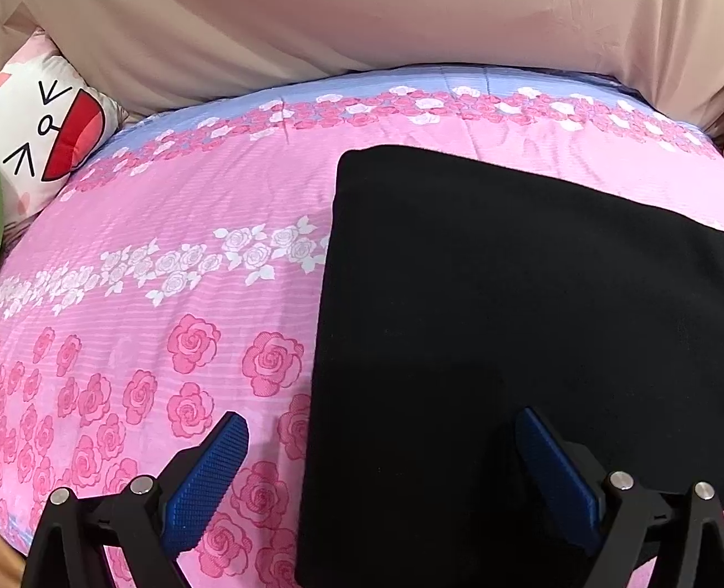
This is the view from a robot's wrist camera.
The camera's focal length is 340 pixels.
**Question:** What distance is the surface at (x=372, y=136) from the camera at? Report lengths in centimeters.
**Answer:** 33.9

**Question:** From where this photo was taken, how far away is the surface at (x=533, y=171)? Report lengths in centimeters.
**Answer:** 27.5

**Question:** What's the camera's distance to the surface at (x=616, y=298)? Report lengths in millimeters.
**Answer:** 127

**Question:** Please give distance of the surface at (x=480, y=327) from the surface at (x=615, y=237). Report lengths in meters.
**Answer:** 0.104

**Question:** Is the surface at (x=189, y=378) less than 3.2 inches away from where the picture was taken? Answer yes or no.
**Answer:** No.

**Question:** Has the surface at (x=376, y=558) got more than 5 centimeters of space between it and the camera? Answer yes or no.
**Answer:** Yes.

